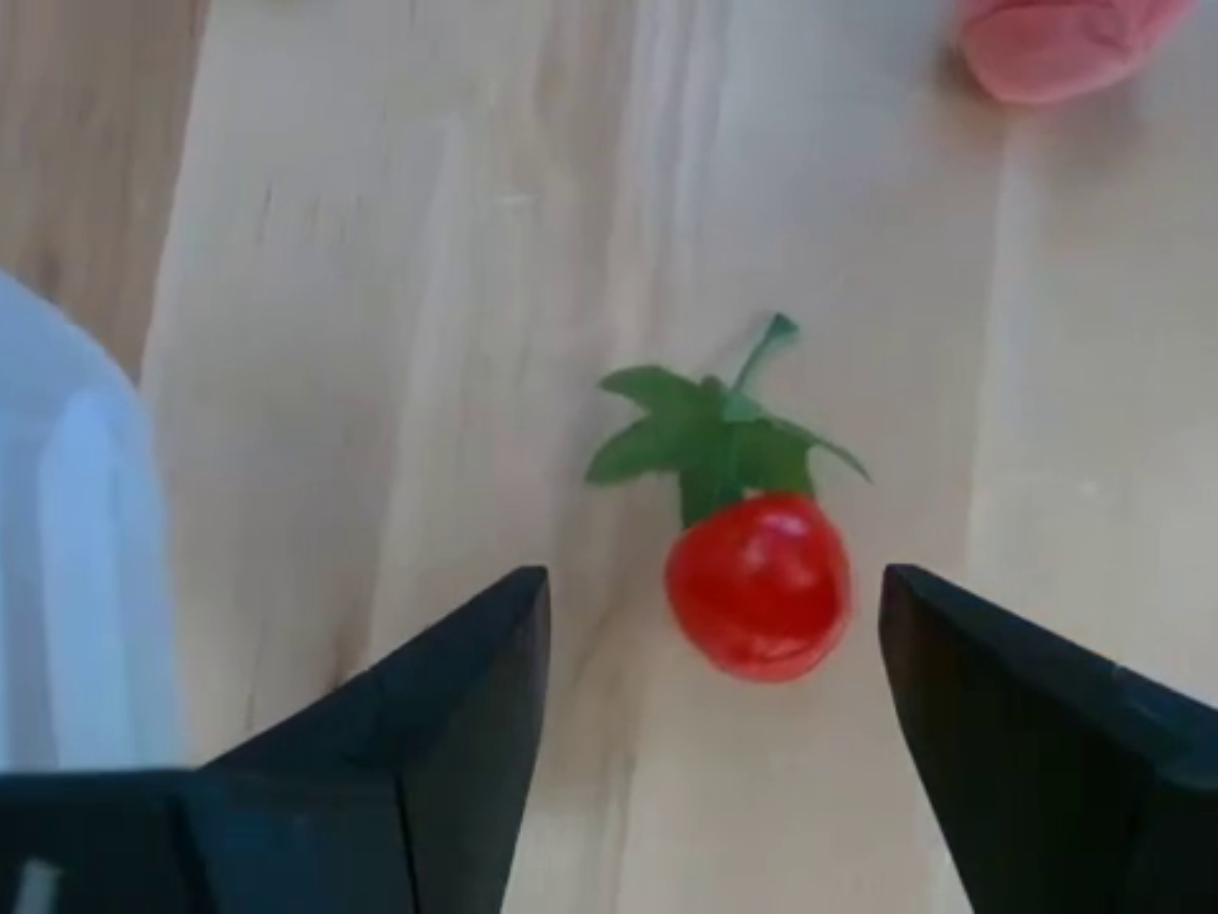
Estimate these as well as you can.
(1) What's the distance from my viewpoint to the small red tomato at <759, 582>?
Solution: about 0.111 metres
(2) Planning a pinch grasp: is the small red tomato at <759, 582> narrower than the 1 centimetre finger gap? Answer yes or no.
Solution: no
